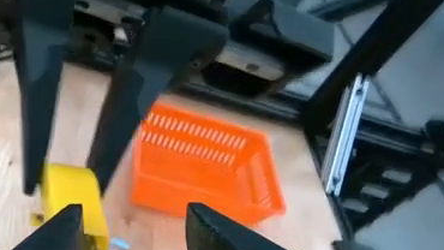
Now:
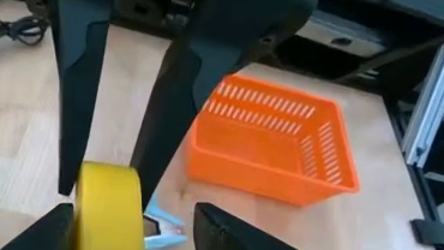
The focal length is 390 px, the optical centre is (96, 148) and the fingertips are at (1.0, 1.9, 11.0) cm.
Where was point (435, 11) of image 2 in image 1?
[314, 44]
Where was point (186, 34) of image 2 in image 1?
[130, 57]
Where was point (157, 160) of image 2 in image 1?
[109, 161]
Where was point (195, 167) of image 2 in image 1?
[139, 194]
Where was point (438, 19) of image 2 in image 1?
[318, 51]
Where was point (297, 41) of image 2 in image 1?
[218, 66]
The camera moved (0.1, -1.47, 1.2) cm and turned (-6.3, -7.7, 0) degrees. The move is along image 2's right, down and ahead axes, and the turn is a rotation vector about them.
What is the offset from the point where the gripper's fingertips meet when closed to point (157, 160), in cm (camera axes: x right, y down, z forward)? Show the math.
Match in image 1: (109, 161)
Lens distortion: small
With the camera's turn undone = (109, 161) rotated by (6.3, 7.7, 0) degrees = (162, 118)
Shift in y = 118 - 160 = -42 px
Pixels from centre = 118 - 148 = -30 px
Depth = (focal length * move down - pixels from centre * move ahead) / shift = (390 * (-1.47) - (-30) * 1.2) / (-42) = (-573.3 - (-36)) / (-42) = -537.3 / (-42) = 12.8 cm
Right of the camera = (x - centre x) * depth / focal length = (157 - 96) * 12.8 / 390 = 2.0 cm
Down from the camera = (y - centre y) * depth / focal length = (160 - 148) * 12.8 / 390 = 0.4 cm
From the fingertips = (right, down, depth) - fingertips = (2.0, 0.4, 12.8) - (1.0, 1.9, 11.0) = (1.0, -1.5, 1.8) cm
Between the fingers? no
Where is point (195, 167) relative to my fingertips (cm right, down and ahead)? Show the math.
Match in image 1: (139, 194)
Lens distortion: small
With the camera's turn undone = (139, 194) rotated by (6.3, 7.7, 0) degrees = (193, 151)
Shift in y = 151 - 167 = -16 px
Pixels from centre = 151 - 148 = 3 px
Depth = (focal length * move down - pixels from centre * move ahead) / shift = (390 * (-1.47) - 3 * 1.2) / (-16) = (-573.3 - 3.6) / (-16) = -576.9 / (-16) = 36.1 cm
Right of the camera = (x - centre x) * depth / focal length = (195 - 96) * 36.1 / 390 = 9.2 cm
Down from the camera = (y - centre y) * depth / focal length = (167 - 148) * 36.1 / 390 = 1.8 cm
From the fingertips = (right, down, depth) - fingertips = (9.2, 1.8, 36.1) - (1.0, 1.9, 11.0) = (8.2, -0.1, 25.1) cm
Between the fingers? no
